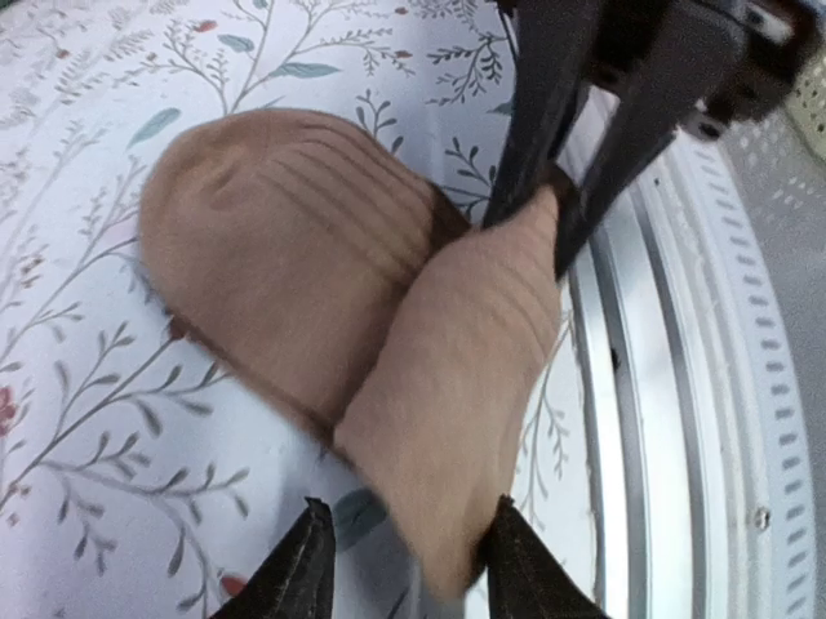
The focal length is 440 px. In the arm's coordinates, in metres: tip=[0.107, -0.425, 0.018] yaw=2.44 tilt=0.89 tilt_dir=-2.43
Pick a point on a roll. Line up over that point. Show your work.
Roll: at (452, 387)
Going straight down, the gripper lands at: (410, 525)
Offset right in the picture ≈ 0.003 m
Offset up in the picture ≈ 0.027 m
Picture right, in the arm's axes = (cos(yaw), sin(yaw)) = (cos(2.44), sin(2.44)) = (-0.764, 0.645)
Picture up, in the arm's axes = (-sin(yaw), cos(yaw)) = (-0.645, -0.764)
Move = offset right * picture right + offset up * picture up = 0.003 * (-0.764, 0.645) + 0.027 * (-0.645, -0.764) = (-0.020, -0.019) m
Goal = tip + move = (0.107, -0.425) + (-0.020, -0.019) = (0.087, -0.444) m
Length of the move = sqrt((-0.020)^2 + (-0.019)^2) = 0.028 m
Lined up before the move (within 0.02 m)? 0.028 >= 0.02, so no
